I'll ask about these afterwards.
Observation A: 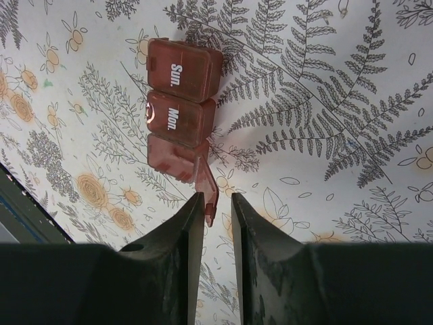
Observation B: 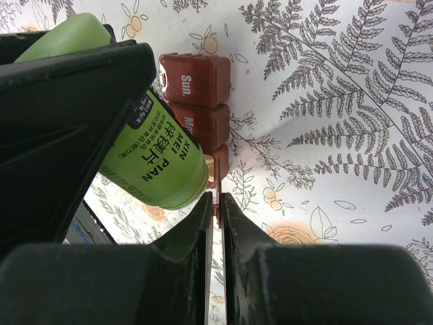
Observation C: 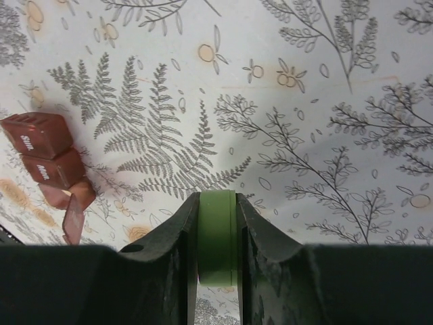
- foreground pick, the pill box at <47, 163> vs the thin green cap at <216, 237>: the thin green cap
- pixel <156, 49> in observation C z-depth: 141mm
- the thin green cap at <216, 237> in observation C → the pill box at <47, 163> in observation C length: 151mm
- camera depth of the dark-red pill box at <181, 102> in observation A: 152mm
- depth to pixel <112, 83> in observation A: 198mm
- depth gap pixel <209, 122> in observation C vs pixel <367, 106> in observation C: 34mm
